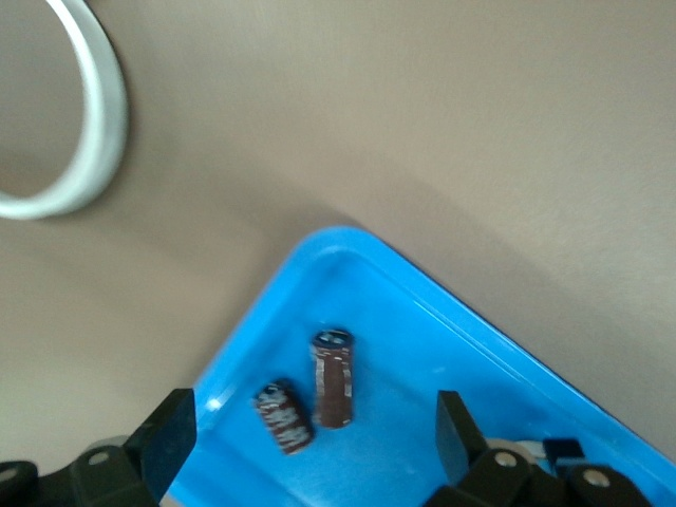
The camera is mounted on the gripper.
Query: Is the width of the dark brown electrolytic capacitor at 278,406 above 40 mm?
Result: no
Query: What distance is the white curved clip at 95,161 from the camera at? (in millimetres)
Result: 264 mm
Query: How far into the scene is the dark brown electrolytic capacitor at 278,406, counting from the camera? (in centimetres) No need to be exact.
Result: 28 cm
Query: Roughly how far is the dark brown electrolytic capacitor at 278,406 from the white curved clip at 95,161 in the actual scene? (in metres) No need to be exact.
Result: 0.20 m
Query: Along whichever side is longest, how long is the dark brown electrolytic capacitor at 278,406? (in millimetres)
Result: 50 mm
